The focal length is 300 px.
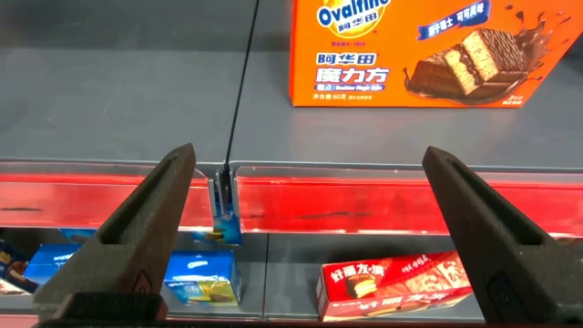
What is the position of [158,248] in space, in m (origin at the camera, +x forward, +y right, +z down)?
(0.086, -0.038, 0.025)

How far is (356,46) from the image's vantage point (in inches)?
7.72

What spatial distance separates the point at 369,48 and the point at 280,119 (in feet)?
0.261

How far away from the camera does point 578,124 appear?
0.229 m

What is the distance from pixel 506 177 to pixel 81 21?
415 mm

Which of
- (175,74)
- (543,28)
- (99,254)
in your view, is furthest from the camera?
(175,74)

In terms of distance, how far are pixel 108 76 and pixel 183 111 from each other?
3.42 inches

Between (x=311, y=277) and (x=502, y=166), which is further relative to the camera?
(x=311, y=277)

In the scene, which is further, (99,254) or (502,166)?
(502,166)

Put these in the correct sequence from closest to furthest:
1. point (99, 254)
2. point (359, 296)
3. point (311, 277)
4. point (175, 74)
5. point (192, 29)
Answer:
1. point (99, 254)
2. point (175, 74)
3. point (192, 29)
4. point (359, 296)
5. point (311, 277)

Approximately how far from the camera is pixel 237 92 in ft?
0.803

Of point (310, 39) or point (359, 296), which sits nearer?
point (310, 39)

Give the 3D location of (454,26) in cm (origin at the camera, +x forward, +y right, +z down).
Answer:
(18.8, 10.4, -8.7)

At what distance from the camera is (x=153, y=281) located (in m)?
0.083

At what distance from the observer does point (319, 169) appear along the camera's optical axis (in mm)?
197

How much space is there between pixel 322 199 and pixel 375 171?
0.040 meters

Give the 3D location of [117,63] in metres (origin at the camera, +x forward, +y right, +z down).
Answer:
(0.267, -0.157, -0.091)

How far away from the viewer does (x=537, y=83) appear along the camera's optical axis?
22.0 cm

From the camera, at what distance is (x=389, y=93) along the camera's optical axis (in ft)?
0.734

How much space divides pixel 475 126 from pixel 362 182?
106mm

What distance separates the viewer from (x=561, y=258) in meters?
0.072

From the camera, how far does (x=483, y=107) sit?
0.236m

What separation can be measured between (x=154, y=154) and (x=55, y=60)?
0.164m
